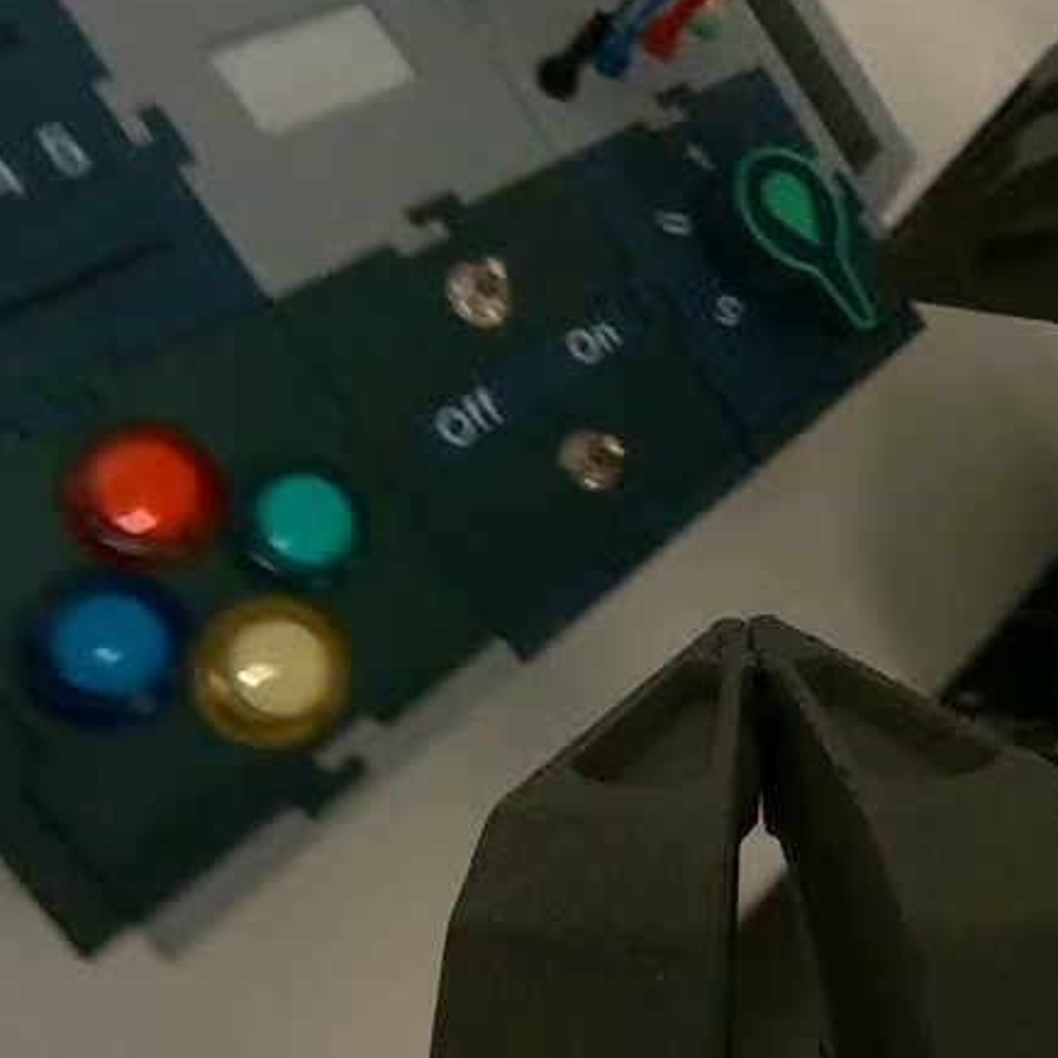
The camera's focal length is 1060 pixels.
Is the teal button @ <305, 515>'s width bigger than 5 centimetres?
No.
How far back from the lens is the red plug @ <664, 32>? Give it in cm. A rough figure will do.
The depth is 34 centimetres.
